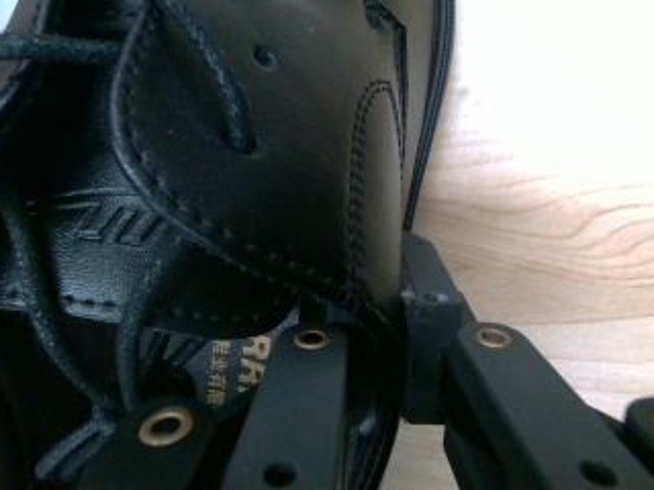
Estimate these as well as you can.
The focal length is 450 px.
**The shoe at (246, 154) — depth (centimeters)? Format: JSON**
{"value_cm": 7.2}

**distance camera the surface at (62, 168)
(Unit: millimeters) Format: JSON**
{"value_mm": 75}

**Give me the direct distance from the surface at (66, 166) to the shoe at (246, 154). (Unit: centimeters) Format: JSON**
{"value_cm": 3.0}

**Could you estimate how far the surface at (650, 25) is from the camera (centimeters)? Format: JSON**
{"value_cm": 13.3}

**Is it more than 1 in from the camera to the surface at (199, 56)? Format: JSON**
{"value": true}

